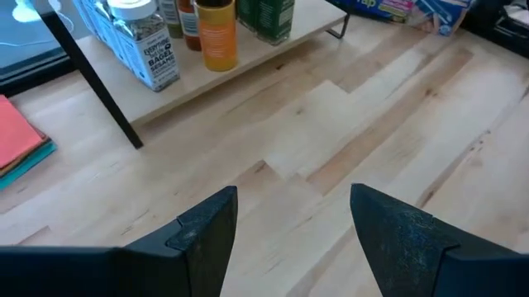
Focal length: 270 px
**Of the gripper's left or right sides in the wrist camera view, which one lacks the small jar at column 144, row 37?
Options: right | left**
right

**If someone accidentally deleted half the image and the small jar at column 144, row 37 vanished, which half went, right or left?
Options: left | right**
left

